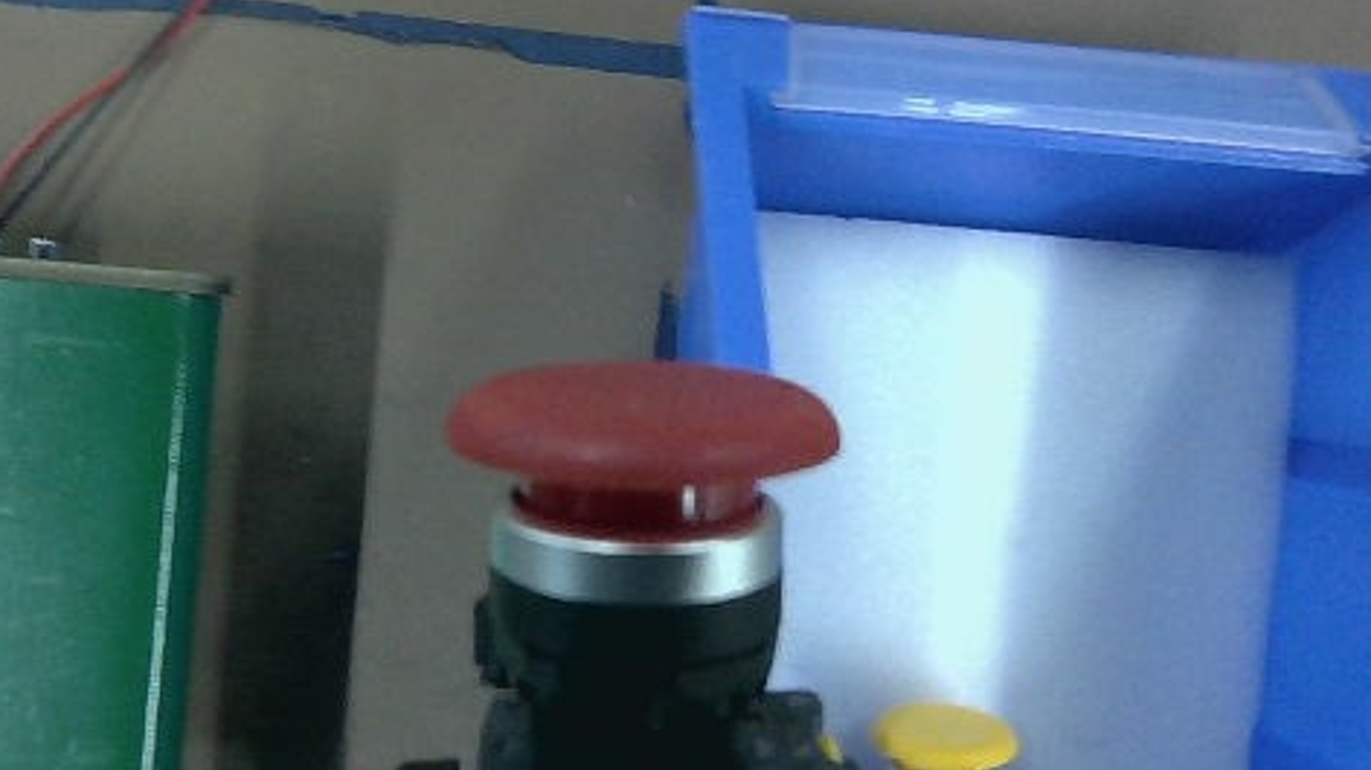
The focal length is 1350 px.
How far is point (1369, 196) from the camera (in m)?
0.360
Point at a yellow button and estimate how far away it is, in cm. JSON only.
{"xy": [936, 742], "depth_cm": 36.4}
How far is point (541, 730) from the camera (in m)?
0.140
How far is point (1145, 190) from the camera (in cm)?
36.4
